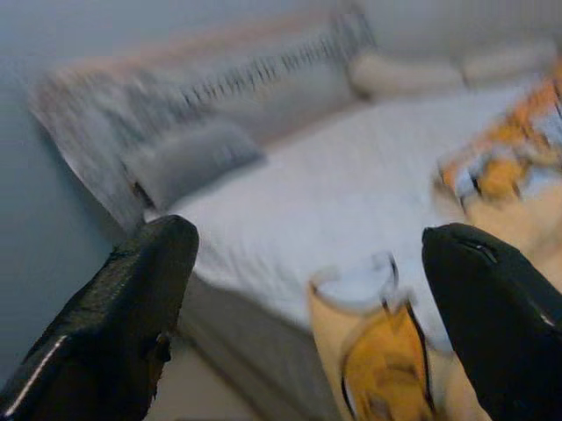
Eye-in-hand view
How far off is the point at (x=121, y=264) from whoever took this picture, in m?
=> 0.07
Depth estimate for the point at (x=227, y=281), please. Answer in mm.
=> 757
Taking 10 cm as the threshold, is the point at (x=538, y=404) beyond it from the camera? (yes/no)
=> No.
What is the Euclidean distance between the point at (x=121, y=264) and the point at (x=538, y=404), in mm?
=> 80
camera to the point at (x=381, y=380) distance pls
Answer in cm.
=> 38
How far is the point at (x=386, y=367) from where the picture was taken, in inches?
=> 15
